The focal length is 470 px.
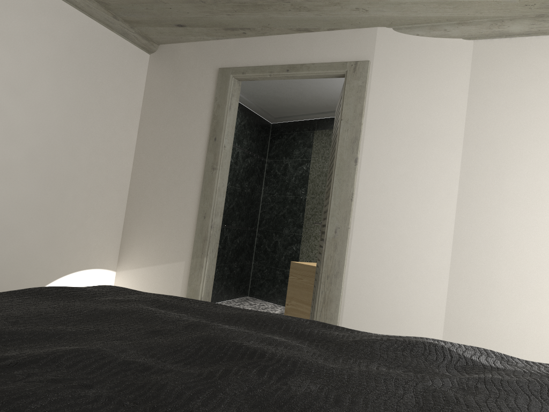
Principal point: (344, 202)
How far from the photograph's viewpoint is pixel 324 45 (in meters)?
3.86

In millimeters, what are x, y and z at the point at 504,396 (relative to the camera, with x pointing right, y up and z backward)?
(393, -478, -1153)

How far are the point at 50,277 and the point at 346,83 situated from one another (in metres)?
2.88

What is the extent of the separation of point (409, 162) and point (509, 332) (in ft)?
4.50

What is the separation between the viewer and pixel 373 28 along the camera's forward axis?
3.69 m

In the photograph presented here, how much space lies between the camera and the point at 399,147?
3540 millimetres

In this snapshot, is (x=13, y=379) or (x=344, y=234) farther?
(x=344, y=234)

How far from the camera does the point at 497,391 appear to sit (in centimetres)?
119

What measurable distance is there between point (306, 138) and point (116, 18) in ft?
10.9

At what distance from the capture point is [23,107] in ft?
11.3

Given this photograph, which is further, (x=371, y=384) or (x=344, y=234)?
(x=344, y=234)

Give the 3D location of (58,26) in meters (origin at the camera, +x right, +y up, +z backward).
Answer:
(-2.24, 1.38, -3.66)

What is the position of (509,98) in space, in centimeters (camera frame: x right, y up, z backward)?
(117, 73, -333)

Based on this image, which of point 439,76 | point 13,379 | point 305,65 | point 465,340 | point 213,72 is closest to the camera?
point 13,379

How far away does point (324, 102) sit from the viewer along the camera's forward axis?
6.12m

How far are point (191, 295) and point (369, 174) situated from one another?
1.93m

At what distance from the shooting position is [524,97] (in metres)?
3.29

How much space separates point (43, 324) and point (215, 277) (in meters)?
5.22

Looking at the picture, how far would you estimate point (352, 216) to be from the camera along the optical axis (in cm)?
358

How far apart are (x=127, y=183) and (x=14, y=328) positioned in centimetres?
365

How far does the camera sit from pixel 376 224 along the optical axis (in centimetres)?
353

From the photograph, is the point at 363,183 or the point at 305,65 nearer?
the point at 363,183

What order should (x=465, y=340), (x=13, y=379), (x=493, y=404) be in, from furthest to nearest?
(x=465, y=340) → (x=493, y=404) → (x=13, y=379)
